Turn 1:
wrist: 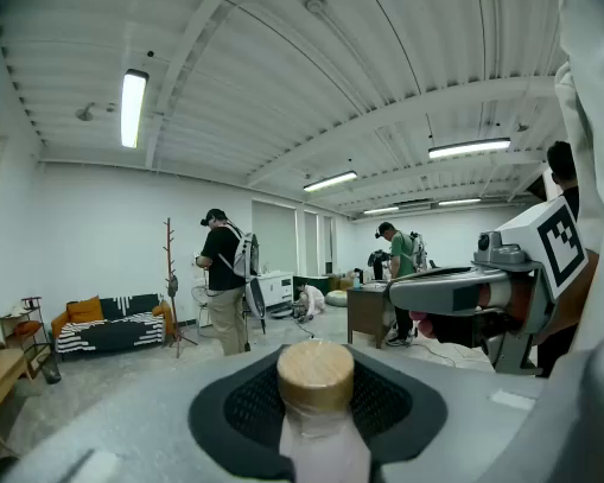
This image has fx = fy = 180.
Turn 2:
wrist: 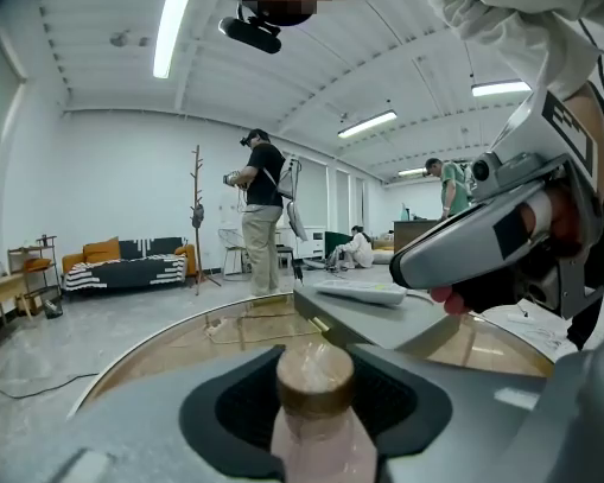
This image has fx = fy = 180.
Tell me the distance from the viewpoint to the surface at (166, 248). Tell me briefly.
About 228cm from the camera.
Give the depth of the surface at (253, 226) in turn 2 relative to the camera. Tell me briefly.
Roughly 141cm.
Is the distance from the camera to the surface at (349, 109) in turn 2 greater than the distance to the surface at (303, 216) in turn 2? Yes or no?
no
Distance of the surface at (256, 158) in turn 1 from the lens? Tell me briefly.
It's 292cm away.
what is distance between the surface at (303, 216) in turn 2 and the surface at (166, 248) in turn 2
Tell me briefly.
Looks like 280cm.
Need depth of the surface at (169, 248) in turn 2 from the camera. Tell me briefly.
230cm.
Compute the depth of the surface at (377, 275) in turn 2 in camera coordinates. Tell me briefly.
244cm from the camera.
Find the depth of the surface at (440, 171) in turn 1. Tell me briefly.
I'd say 276cm.
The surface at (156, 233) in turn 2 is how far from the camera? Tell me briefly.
Somewhere near 225cm.
